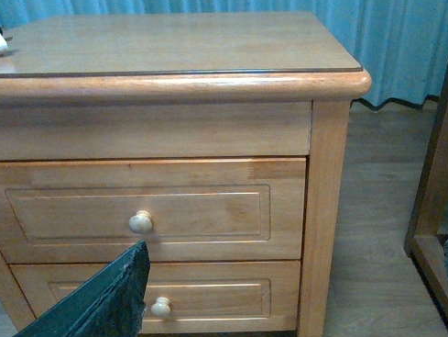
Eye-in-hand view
(1) Left or right of the gripper: the round knob near (x=139, y=223)?
Solution: Left
(2) teleop check: sideways distance from claw to the drawer near (x=215, y=209)? I need it in mm. A rough figure will do.
Solution: Left 61 mm
(3) Tell me whether the jaws would still fall short of the drawer near (x=215, y=209) once pushed 500 mm along their axis.
Solution: No
(4) distance from camera to the round knob near (x=139, y=223)? I need it in mm. A rough figure will do.
Solution: Approximately 406 mm
